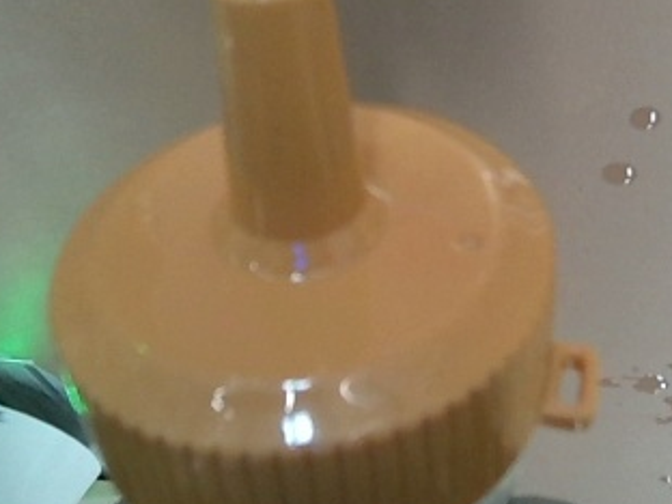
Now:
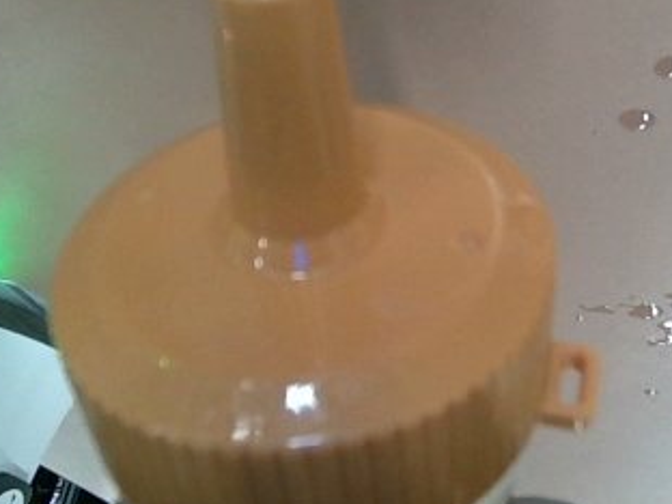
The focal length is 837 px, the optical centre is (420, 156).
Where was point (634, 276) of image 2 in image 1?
[635, 345]
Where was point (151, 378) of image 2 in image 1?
moved
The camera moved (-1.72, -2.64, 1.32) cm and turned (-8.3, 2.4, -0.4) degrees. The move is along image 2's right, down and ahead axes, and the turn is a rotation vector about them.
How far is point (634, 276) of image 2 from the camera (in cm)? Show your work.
Same point in image 1: (635, 345)
Lens distortion: small
Corrected for the turn = (635, 345) rotated by (8.3, -2.4, 0.4) degrees = (593, 221)
Parallax in y = 221 - 276 = -55 px
Pixels from centre = 221 - 156 = 65 px
Depth = (focal length · move down - pixels from centre · move ahead) / parallax = (837 · (-2.64) - 65 · 1.32) / (-55) = (-2209.68 - 85.8) / (-55) = -2295.48 / (-55) = 41.7 cm
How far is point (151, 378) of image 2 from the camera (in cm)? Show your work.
Same point in image 1: it moved, so can't triangulate
Depth ≈ 8.9 cm
